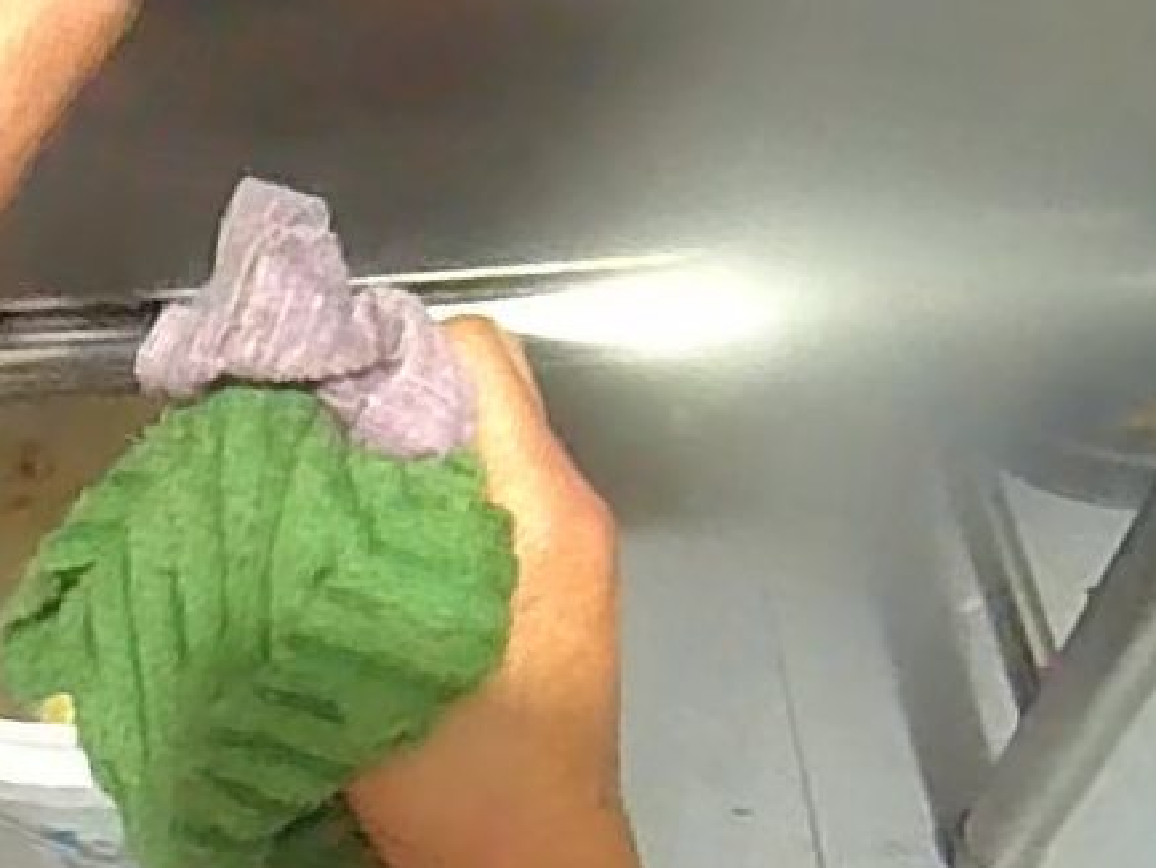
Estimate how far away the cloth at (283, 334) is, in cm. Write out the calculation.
Edges: (139, 346), (474, 432)
Real size ≈ 7.1 cm
Size in the image = √((474 - 139)² + (432 - 346)²) = 346 px
Focal length ≈ 1580 px
Depth = focal length · real size / size in the image = 1580 · 7.1 / 346 = 32.4 cm
